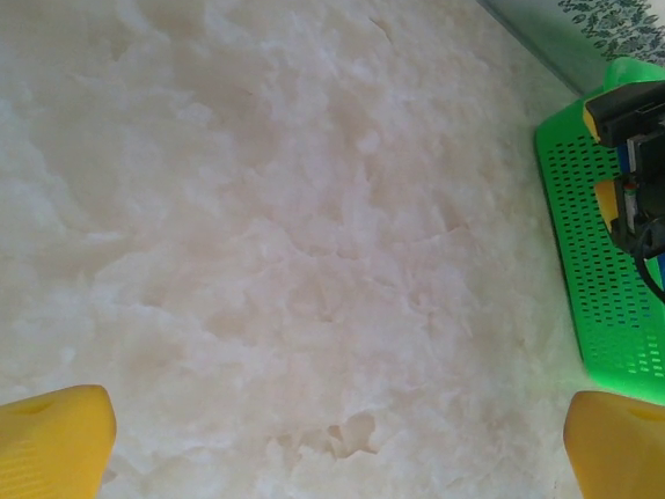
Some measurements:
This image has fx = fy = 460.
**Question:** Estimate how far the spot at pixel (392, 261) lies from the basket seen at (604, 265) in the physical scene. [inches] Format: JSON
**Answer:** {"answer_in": 10.3}

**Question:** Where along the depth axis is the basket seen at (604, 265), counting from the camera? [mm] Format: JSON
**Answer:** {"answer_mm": 457}

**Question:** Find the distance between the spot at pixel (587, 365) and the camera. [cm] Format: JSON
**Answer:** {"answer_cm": 49.4}

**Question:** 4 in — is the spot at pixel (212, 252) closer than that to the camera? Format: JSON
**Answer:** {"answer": false}

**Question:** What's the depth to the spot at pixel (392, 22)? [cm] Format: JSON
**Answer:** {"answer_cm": 37.5}

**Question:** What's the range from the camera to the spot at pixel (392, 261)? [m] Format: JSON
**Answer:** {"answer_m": 0.337}

